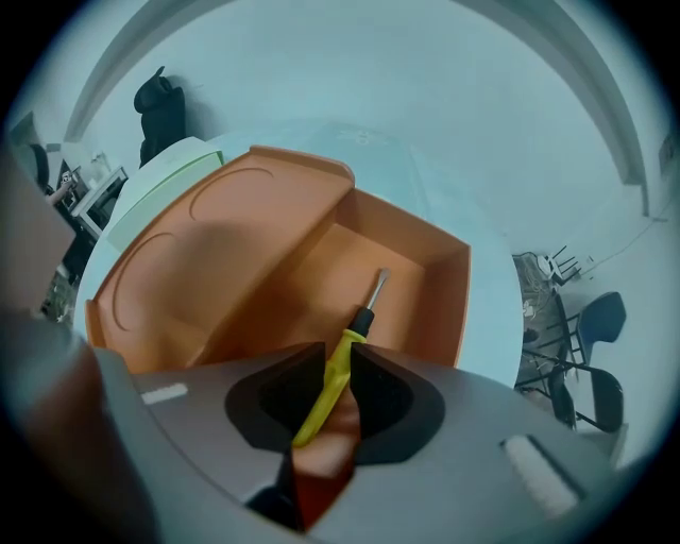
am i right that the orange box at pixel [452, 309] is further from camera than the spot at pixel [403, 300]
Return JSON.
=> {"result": false}
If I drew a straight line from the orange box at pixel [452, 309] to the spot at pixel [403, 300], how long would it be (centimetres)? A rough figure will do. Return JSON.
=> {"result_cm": 5}
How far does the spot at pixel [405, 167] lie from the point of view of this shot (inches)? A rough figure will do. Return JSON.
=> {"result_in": 12}
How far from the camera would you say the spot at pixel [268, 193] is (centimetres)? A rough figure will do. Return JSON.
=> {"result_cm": 13}
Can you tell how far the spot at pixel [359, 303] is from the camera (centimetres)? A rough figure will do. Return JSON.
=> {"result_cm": 15}
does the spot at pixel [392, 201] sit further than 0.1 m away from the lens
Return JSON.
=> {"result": true}
